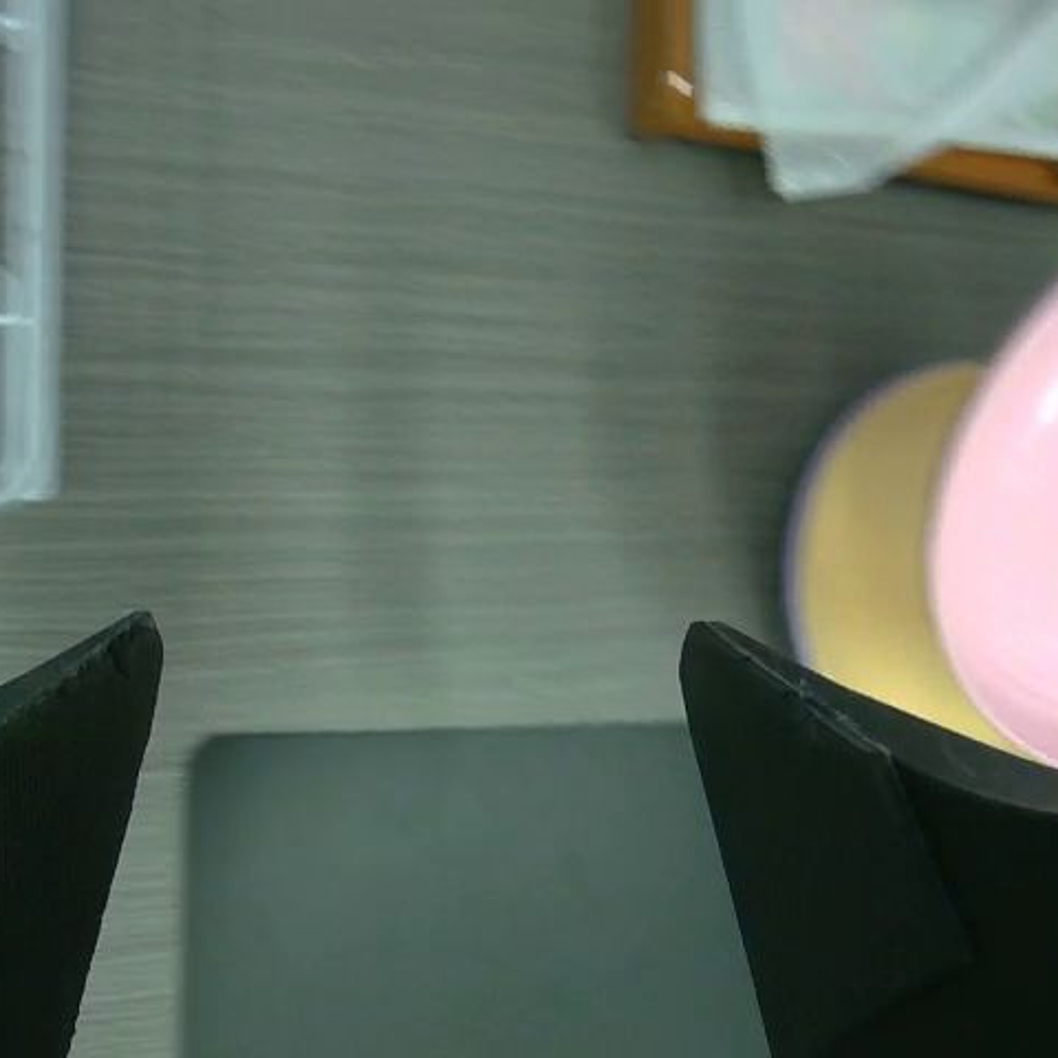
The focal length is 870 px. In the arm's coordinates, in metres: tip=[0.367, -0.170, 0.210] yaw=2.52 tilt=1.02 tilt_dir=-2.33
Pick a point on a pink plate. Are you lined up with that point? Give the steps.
Pink plate: at (1043, 523)
Going straight down, the gripper lands at: (320, 643)
Gap right in the picture ≈ 0.209 m
Gap up in the picture ≈ 0.036 m
Picture right, in the arm's axes = (cos(yaw), sin(yaw)) = (cos(2.52), sin(2.52)) = (-0.813, 0.582)
Picture up, in the arm's axes = (-sin(yaw), cos(yaw)) = (-0.582, -0.813)
Move = gap right * picture right + gap up * picture up = 0.209 * (-0.813, 0.582) + 0.036 * (-0.582, -0.813) = (-0.191, 0.092) m
Target = tip + move = (0.367, -0.170) + (-0.191, 0.092) = (0.176, -0.078) m
Length of the move = sqrt((-0.191)^2 + 0.092^2) = 0.212 m
Lined up (within 0.02 m)? 0.212 >= 0.02, so no
